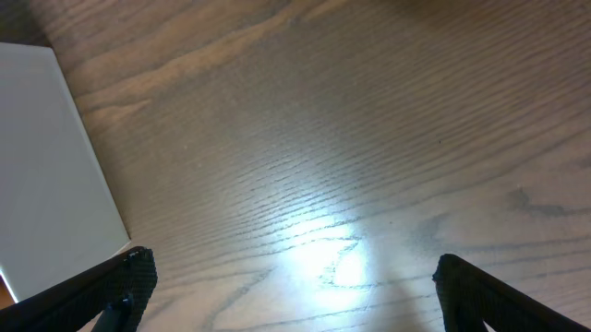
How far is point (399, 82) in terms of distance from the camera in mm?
220

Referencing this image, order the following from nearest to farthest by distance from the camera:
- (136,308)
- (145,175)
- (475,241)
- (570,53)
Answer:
(136,308), (570,53), (475,241), (145,175)

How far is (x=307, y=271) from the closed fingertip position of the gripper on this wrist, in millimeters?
192

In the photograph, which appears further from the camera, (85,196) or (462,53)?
(85,196)

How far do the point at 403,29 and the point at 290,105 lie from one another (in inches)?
3.80

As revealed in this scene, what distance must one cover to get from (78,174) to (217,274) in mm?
150

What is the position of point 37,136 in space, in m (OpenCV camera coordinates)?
(-0.190, -0.021, 0.220)

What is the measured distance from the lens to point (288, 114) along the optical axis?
0.24 meters

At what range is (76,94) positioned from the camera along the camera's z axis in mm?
254

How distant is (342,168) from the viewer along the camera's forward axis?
0.800 feet

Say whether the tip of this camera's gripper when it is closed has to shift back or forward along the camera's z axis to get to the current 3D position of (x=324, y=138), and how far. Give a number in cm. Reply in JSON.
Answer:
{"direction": "forward", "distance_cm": 14.4}

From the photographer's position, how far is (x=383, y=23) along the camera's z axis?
8.26 inches

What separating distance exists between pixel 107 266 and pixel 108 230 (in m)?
0.22

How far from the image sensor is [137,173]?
0.882 feet

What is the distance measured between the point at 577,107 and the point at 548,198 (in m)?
0.07

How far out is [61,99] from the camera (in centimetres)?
24.5

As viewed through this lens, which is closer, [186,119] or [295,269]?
[186,119]

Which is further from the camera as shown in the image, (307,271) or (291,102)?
(307,271)

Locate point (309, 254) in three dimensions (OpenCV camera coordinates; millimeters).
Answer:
(15, 82, 271)

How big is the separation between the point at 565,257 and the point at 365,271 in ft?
0.53

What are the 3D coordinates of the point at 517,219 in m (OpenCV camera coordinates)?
(0.180, 0.044, 0.238)

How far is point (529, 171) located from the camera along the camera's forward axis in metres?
0.23

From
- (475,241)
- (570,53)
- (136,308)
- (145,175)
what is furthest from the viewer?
(145,175)

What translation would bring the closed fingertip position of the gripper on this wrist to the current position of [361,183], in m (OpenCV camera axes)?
(0.056, -0.019, 0.151)

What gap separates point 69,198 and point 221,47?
0.555ft

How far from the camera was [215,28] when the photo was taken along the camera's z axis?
0.23 metres

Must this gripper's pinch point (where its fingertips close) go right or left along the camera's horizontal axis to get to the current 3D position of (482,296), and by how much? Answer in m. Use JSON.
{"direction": "right", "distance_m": 0.047}
